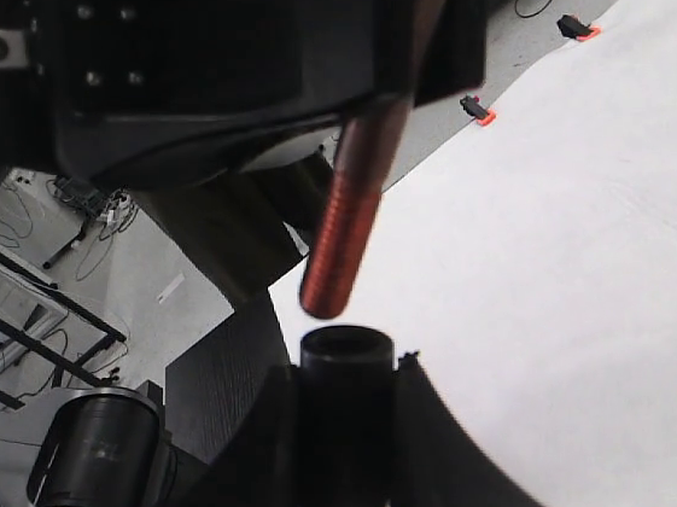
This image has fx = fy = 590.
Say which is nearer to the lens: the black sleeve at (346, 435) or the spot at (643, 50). The black sleeve at (346, 435) is closest.
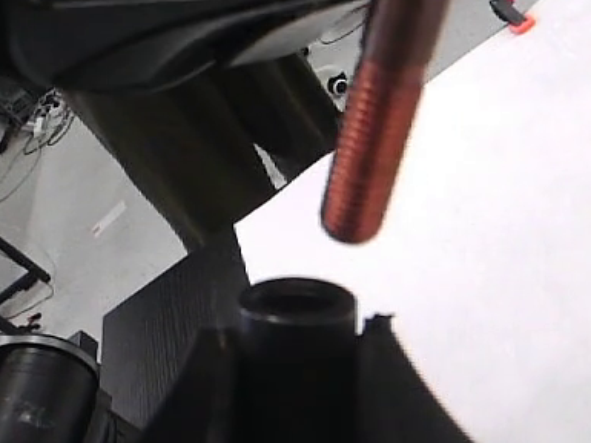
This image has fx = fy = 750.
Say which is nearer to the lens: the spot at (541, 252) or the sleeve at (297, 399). The sleeve at (297, 399) is closest.
